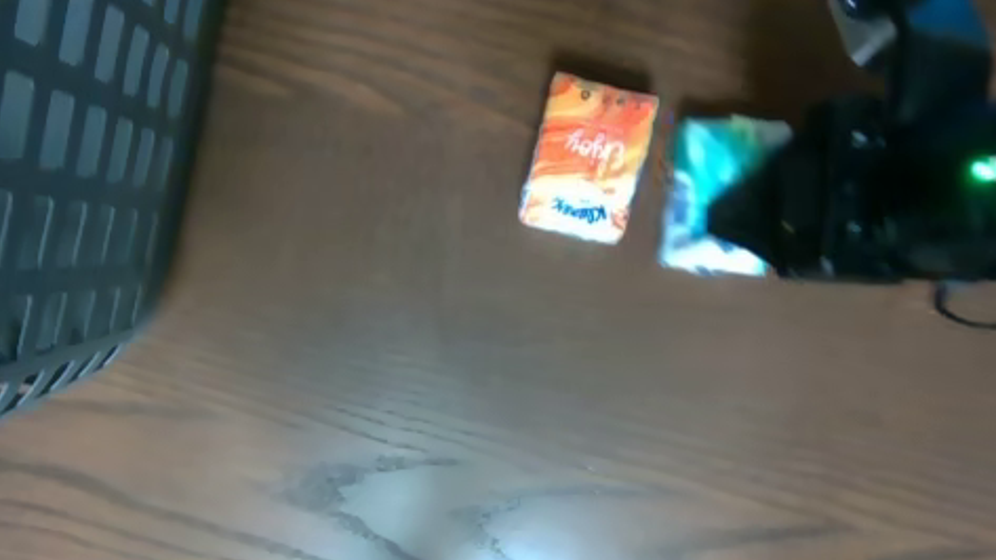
Find a green packet and give the pixel.
Answer: column 714, row 190
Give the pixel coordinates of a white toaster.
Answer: Not visible.
